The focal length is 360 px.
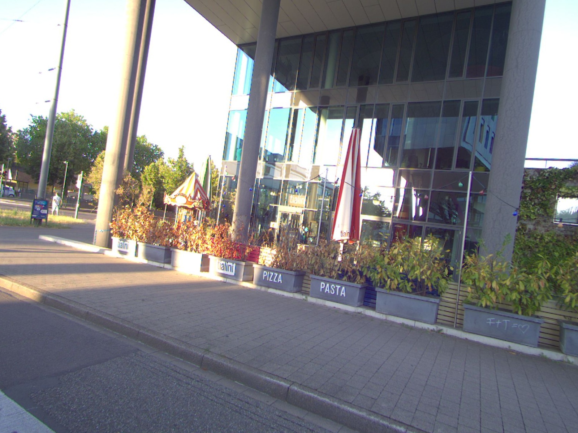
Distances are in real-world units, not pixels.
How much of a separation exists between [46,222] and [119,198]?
25.4 feet

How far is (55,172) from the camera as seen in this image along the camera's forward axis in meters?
55.8

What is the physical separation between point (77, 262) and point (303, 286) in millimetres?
5270

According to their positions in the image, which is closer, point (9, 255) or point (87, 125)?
point (9, 255)

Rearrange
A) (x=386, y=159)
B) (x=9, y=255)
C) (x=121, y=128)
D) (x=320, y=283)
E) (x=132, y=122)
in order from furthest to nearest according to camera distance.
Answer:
(x=386, y=159) > (x=132, y=122) > (x=121, y=128) > (x=9, y=255) > (x=320, y=283)

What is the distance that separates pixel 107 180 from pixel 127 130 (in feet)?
5.70

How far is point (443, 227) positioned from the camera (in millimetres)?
13954

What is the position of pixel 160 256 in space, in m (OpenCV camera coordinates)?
(-3.24, 0.97, 8.86)

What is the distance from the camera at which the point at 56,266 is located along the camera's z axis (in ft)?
24.0

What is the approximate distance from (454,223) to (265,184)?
1017 centimetres

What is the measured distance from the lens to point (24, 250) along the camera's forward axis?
28.7ft

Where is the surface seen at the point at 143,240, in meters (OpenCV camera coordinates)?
(-3.78, 0.61, 9.14)

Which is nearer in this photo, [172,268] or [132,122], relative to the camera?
[172,268]

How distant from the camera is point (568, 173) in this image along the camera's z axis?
16.4 meters

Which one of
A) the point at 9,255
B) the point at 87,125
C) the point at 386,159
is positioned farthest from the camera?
the point at 87,125

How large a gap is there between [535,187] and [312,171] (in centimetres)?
1029

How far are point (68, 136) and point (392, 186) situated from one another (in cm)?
5993

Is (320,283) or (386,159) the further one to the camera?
(386,159)

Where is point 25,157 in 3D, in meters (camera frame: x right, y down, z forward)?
(-45.99, -9.98, 60.84)

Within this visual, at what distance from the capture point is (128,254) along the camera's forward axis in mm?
9498

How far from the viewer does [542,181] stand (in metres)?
16.7

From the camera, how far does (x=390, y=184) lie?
15032mm

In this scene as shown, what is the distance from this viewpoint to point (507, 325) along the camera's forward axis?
5391mm
